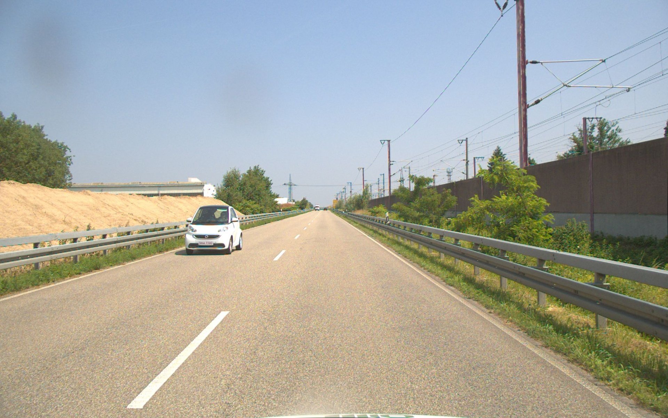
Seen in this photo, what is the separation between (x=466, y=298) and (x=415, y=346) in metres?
3.62

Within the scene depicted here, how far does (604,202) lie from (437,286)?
40.6 feet

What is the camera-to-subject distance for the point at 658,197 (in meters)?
17.3

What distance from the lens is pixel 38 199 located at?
22.3m

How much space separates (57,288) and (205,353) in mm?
6151

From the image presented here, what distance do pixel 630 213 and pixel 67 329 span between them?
17801mm

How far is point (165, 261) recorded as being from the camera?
1617 cm

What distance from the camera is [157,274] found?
505 inches

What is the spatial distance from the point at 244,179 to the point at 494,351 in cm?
7137

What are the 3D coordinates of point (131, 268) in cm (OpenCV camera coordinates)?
(-529, 152, 1432)

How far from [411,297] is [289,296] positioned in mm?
2102

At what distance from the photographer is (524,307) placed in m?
8.33

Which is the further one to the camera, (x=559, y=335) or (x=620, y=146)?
(x=620, y=146)

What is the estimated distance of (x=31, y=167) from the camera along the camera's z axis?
1634 inches

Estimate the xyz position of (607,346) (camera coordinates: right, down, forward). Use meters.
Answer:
(2.78, 1.39, 5.81)

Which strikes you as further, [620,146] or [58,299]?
[620,146]

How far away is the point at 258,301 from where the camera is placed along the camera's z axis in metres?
9.12

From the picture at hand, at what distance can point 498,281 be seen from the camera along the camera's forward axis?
12.1 metres

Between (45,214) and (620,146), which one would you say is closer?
(620,146)

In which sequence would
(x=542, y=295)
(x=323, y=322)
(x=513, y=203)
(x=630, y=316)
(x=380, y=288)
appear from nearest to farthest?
1. (x=630, y=316)
2. (x=323, y=322)
3. (x=542, y=295)
4. (x=380, y=288)
5. (x=513, y=203)

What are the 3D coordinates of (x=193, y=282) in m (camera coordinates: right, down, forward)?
(-2.96, 1.49, 11.43)

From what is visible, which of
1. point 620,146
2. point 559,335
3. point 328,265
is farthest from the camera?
point 620,146

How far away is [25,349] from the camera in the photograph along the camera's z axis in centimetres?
608
